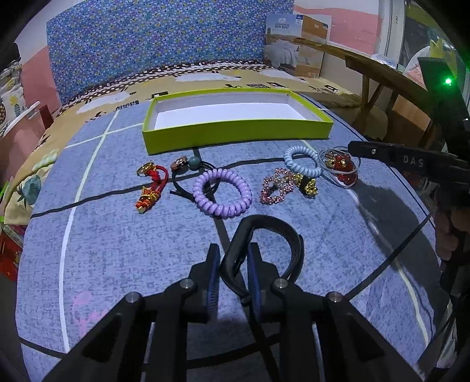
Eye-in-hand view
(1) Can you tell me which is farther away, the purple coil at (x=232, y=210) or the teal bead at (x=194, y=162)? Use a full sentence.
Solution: Given the purple coil at (x=232, y=210) and the teal bead at (x=194, y=162), the farther one from the lens is the teal bead.
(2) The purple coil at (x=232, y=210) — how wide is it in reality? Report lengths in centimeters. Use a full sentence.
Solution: The real-world width of the purple coil at (x=232, y=210) is close to 5.3 cm.
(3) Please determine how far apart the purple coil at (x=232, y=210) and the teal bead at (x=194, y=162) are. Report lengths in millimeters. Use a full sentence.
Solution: From the purple coil at (x=232, y=210) to the teal bead at (x=194, y=162) it is 73 mm.
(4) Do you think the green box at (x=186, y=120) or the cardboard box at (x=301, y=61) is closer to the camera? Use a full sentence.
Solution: In the comparison between the green box at (x=186, y=120) and the cardboard box at (x=301, y=61), the closer to the camera is the green box.
